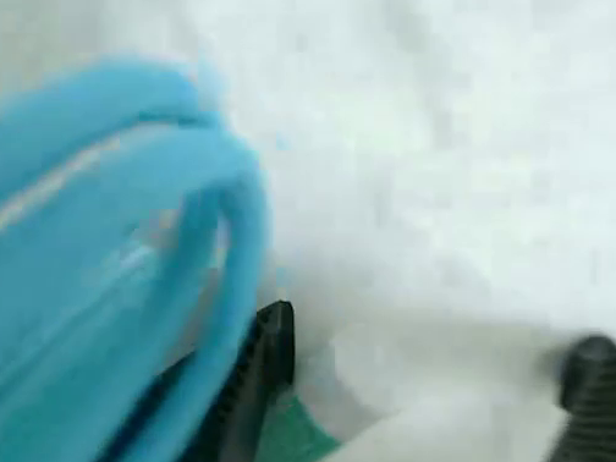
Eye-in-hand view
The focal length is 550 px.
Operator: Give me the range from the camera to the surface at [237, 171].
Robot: 11.2 centimeters
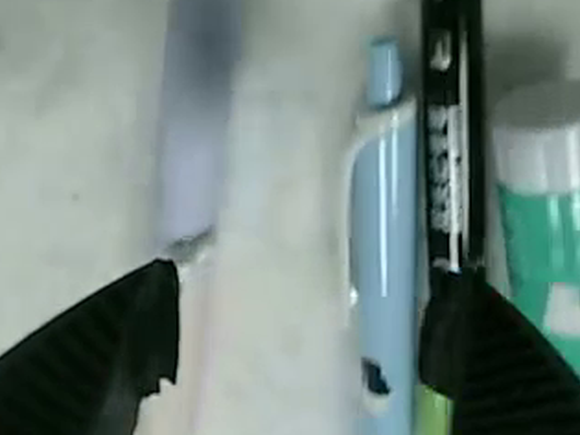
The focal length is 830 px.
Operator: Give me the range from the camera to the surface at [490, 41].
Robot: 15.1 centimeters
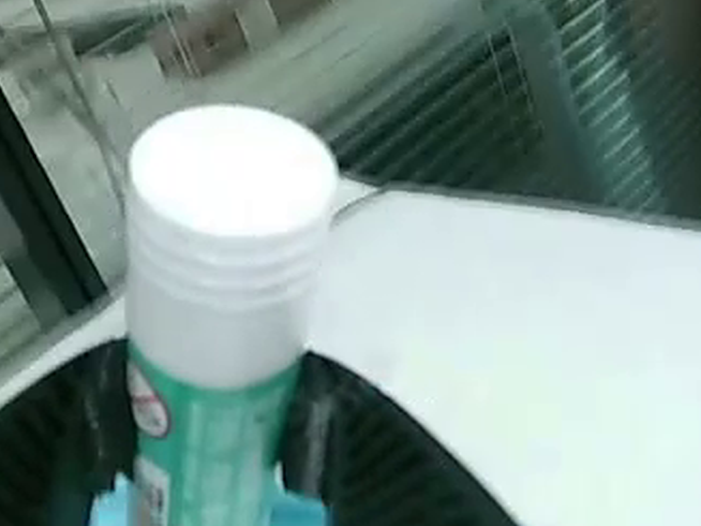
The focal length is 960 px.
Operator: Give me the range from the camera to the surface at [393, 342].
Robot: 49.7 centimeters
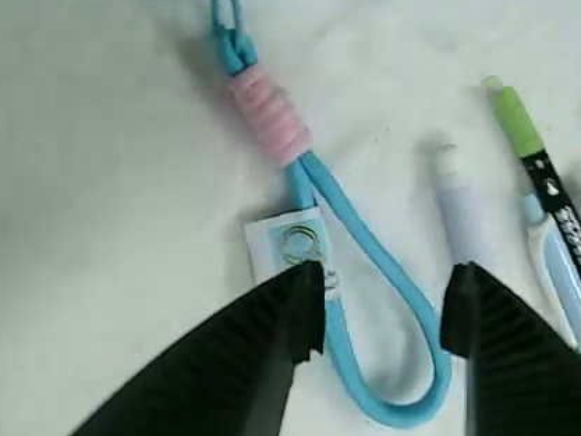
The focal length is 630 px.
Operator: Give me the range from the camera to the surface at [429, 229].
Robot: 22.0 centimeters
